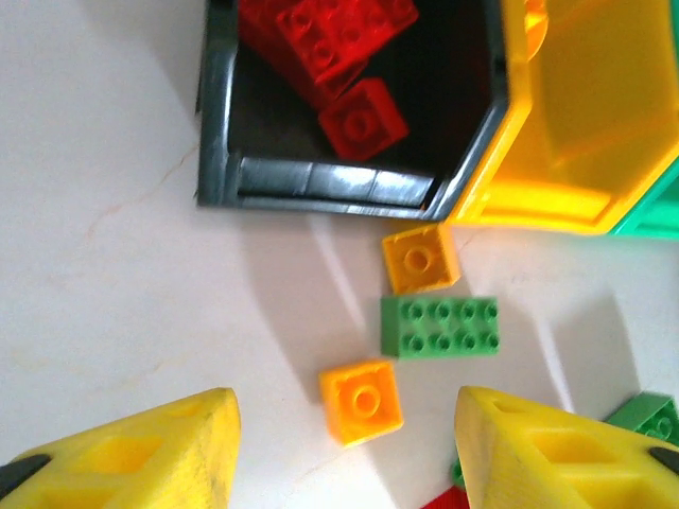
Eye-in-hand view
Input: How much distance separates the camera from the small orange-yellow square brick at <362, 400>?
Output: approx. 19.5 cm
Input: Looking at this photo, what's the depth of the green eight-stud brick at <440, 326>?
Output: approx. 21.7 cm
Input: how about the spot at pixel <321, 98>, is it farther than 30 cm from the camera
Output: no
Input: How far does the camera sit from the spot at pixel <634, 269>?
Output: approx. 31.1 cm
Input: Let me know the depth of the spot at pixel <392, 345>.
Output: approx. 21.3 cm
